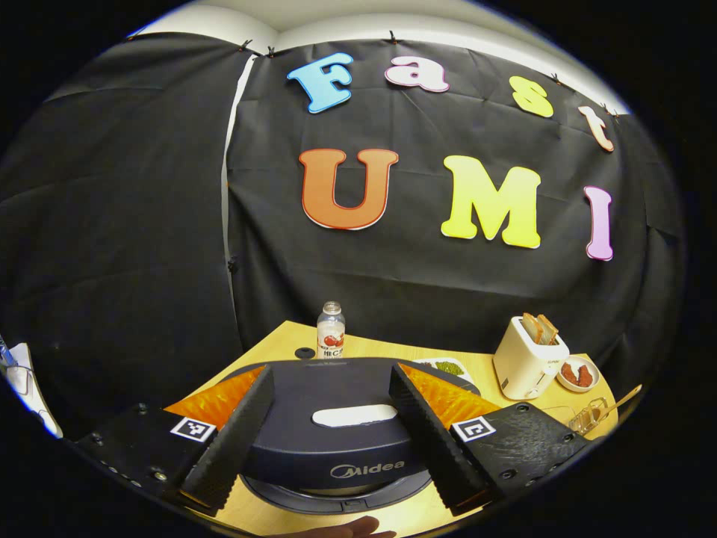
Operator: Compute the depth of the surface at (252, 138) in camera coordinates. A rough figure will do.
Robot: The estimated depth of the surface at (252, 138) from the camera is 67 cm.
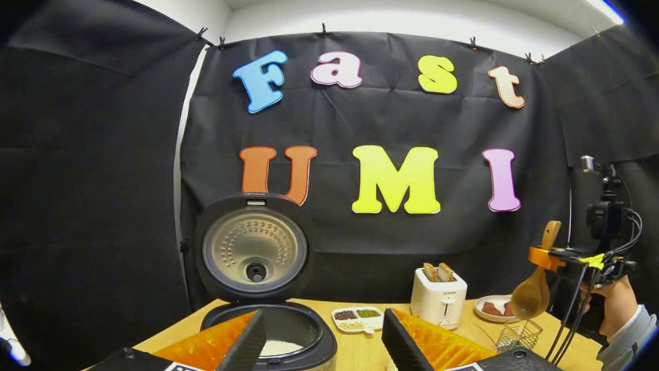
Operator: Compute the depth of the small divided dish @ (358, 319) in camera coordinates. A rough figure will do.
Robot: The estimated depth of the small divided dish @ (358, 319) from the camera is 63 cm.
